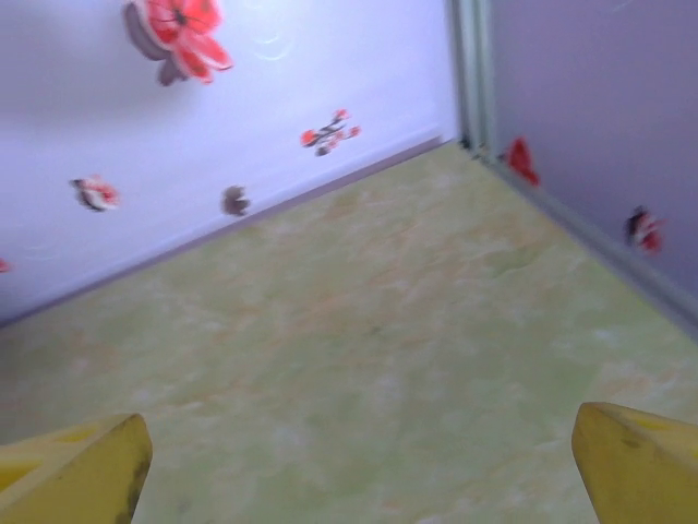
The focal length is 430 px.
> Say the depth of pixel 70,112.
40cm
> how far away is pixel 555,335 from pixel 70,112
47cm
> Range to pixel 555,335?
31cm
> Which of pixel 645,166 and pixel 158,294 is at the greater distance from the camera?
Pixel 158,294
